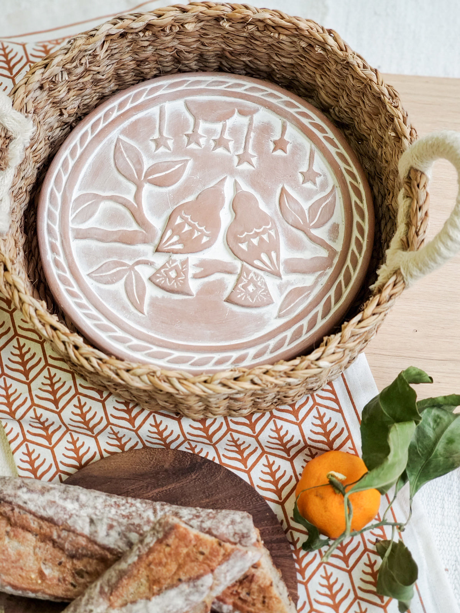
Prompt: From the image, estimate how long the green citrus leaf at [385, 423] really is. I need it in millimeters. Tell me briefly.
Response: Around 83 mm, longest side.

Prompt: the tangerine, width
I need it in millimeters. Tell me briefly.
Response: Best guess: 55 mm.

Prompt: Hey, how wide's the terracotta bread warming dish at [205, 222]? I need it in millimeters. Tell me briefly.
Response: 240 mm wide.

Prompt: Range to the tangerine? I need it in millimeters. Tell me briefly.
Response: Estimated at 551 mm.

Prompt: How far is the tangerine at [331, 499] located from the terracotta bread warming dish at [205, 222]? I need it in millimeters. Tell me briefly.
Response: That's roughly 212 mm.

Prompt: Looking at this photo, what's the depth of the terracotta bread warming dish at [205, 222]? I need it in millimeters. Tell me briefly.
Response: I'd estimate 603 mm.

